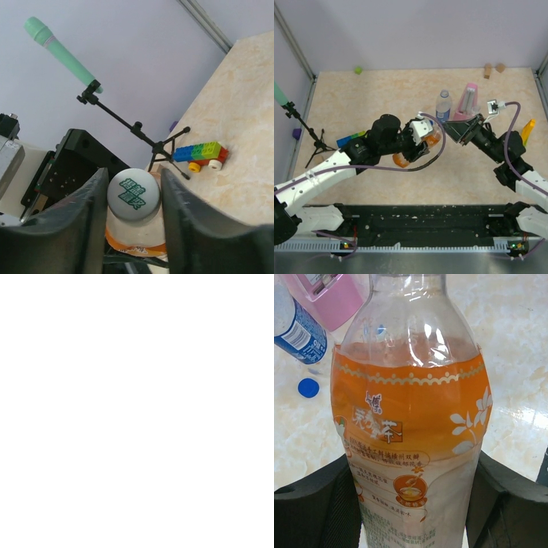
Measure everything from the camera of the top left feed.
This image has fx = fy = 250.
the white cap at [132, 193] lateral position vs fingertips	0.1 centimeters to the left
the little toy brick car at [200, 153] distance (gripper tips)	42.4 centimeters
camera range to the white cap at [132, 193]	13.1 centimeters
